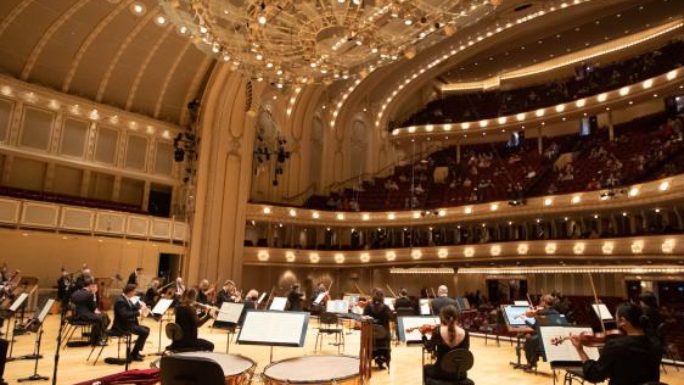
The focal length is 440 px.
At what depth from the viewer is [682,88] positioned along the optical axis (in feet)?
67.3

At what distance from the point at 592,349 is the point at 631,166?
50.0 feet

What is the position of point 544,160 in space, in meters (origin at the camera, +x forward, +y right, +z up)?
(23.15, 11.09, 1.75)

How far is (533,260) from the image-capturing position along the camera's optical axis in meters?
18.6

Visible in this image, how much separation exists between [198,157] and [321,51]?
12604 millimetres

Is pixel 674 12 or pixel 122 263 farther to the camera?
pixel 674 12

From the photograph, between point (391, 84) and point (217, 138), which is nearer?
point (217, 138)

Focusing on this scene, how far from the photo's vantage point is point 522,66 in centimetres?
2973

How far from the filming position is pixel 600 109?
75.3ft

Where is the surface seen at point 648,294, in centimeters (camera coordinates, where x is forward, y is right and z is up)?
(598, 446, -148)

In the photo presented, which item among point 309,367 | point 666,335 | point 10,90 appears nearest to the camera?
point 309,367

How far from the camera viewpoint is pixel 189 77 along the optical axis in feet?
66.8

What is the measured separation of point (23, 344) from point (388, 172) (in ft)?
71.7

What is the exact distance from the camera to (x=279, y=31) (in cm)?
825

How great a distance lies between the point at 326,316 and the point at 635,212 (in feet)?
50.6

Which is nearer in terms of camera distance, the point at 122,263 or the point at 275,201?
the point at 122,263

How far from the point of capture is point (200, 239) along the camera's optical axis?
1926 centimetres

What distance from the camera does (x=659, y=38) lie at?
23.9 meters

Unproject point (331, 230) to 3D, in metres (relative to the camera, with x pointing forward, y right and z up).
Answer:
(24.64, -0.50, -2.17)

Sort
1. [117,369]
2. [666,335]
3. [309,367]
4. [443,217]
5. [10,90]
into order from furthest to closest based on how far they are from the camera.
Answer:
[443,217], [10,90], [666,335], [117,369], [309,367]

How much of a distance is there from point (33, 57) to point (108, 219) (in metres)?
6.41

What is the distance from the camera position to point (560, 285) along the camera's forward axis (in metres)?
19.5

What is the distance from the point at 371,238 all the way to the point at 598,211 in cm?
1150
